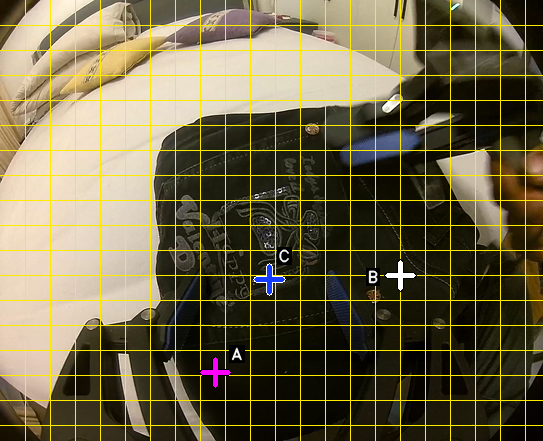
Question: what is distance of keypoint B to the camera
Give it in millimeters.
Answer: 118 millimeters

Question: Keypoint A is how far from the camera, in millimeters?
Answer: 96 millimeters

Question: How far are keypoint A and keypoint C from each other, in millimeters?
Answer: 65 millimeters

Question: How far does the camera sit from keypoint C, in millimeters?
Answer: 122 millimeters

